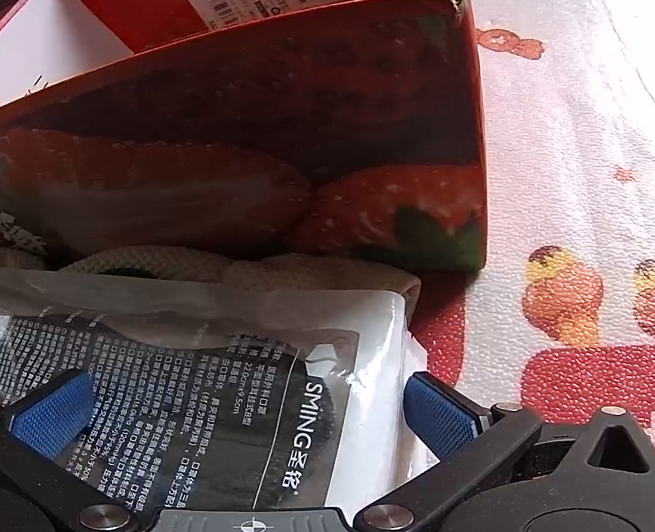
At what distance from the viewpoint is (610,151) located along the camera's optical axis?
0.211m

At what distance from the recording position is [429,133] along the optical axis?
13.0 centimetres

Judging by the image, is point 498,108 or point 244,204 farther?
point 498,108

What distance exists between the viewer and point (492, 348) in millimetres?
184

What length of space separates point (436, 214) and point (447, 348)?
0.058 meters

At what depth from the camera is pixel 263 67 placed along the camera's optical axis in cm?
11.8

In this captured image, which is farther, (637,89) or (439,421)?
(637,89)

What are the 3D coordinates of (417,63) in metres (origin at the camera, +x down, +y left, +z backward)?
(-0.049, -0.023, -0.109)

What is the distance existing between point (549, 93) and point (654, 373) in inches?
6.38

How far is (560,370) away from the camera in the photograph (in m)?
0.170

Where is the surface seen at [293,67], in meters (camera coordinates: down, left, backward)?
(-0.051, 0.008, -0.117)

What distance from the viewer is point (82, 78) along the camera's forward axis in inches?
5.00

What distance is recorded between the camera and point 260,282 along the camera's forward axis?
194 millimetres

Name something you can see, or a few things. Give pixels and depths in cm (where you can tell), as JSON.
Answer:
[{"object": "box", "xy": [237, 149], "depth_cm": 14.9}, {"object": "packet", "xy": [205, 393]}]

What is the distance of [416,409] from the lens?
128mm

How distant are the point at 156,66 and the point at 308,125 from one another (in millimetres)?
47

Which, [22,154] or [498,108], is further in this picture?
[498,108]

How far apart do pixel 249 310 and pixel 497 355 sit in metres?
0.099
